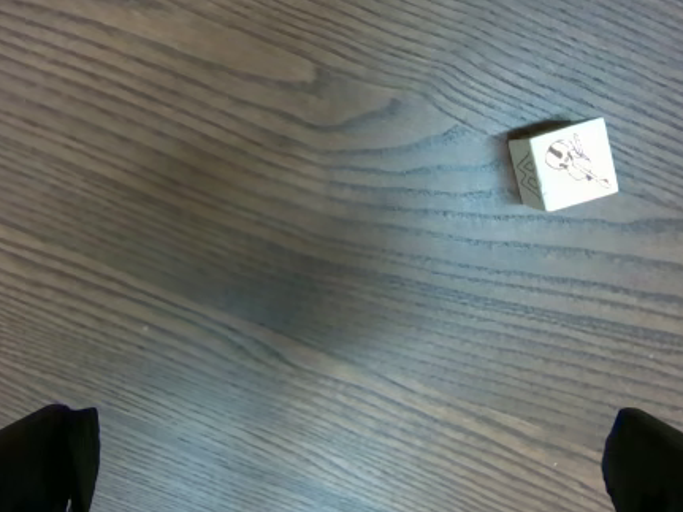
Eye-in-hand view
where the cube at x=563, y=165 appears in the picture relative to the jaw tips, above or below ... Above.
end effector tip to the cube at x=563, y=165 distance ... 15.8 cm.
